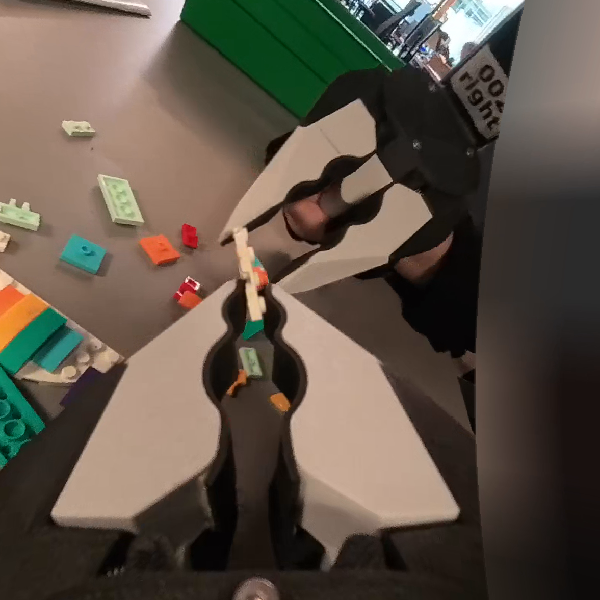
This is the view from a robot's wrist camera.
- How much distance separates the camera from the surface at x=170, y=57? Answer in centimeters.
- 38.7 cm
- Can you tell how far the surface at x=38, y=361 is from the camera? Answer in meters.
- 0.134 m
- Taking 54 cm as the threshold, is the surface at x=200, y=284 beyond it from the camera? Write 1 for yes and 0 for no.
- 0
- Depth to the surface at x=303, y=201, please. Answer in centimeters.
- 25.0 cm
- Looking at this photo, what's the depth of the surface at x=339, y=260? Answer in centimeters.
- 17.9 cm
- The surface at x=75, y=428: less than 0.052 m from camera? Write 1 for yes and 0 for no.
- 0
